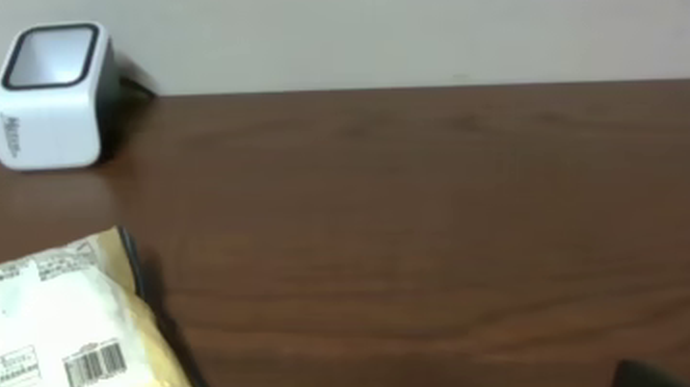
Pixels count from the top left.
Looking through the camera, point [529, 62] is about fifty-nine centimetres away.
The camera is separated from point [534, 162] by forty-eight centimetres.
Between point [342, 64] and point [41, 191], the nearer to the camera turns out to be point [41, 191].
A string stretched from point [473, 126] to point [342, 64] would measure fourteen centimetres.
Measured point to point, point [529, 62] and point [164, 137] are thirty-four centimetres apart.
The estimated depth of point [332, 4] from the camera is fifty-six centimetres.
